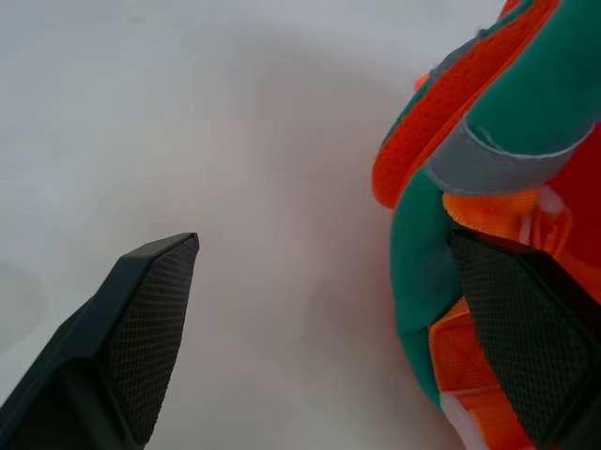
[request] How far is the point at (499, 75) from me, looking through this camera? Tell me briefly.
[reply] Measured from the camera, the point at (499, 75) is 0.081 meters away.
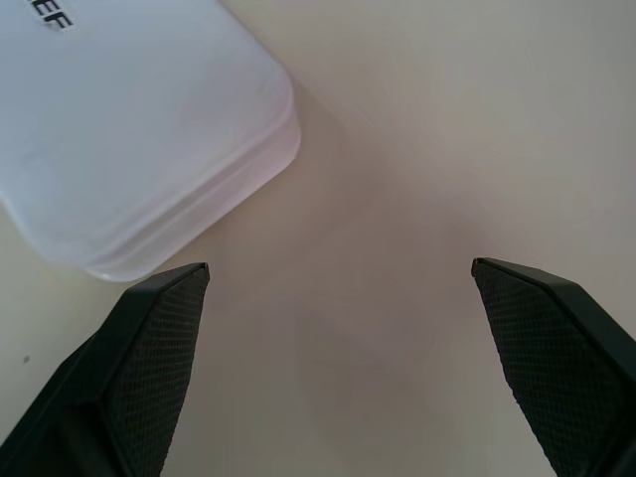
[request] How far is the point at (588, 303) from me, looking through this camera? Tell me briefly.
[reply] Measured from the camera, the point at (588, 303) is 0.068 meters away.
